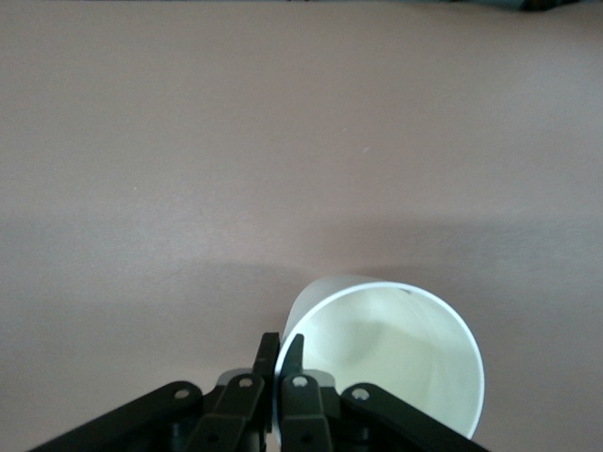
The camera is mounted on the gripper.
(1) From the camera, how far is the surface at 419,293 in centimetres? Number only.
Solution: 14.2
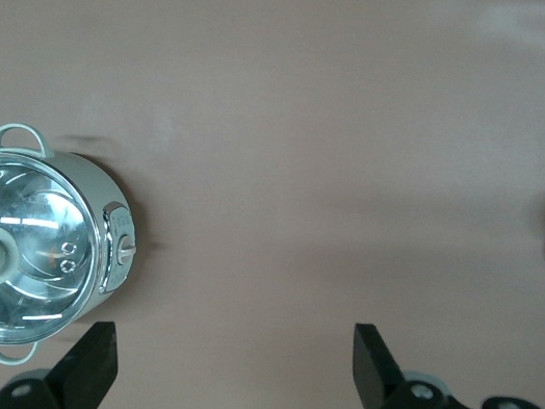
(2) From the camera, how far is the surface at 430,267 in centimetres? Number only.
Solution: 62.4
